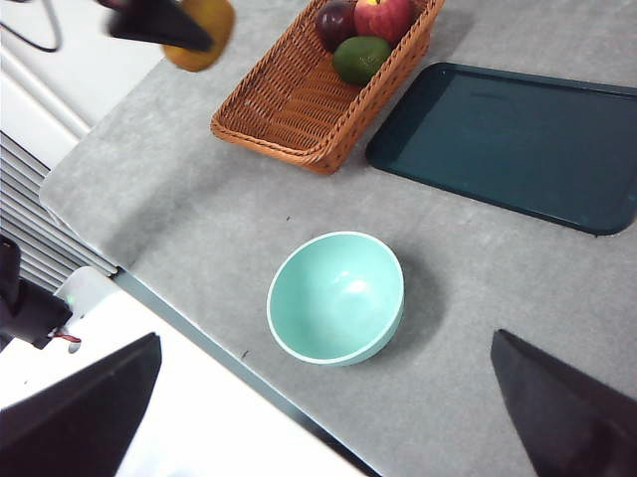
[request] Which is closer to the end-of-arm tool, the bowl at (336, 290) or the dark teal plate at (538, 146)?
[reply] The bowl
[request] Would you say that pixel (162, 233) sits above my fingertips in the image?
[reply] Yes
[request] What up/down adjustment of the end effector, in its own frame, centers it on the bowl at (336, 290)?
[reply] 12.8 cm down
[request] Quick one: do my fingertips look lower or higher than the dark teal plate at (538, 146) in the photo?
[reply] Lower
